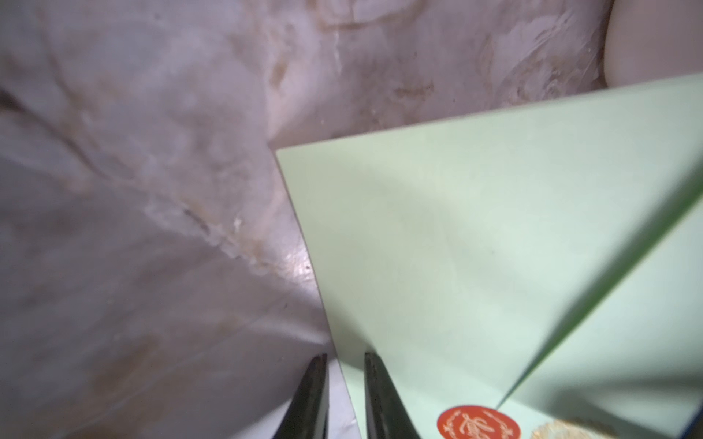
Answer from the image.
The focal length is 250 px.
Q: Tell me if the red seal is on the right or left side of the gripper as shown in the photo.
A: right
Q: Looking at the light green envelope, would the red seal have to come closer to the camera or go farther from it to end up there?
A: closer
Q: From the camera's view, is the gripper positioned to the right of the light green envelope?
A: no
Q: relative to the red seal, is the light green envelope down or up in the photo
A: up
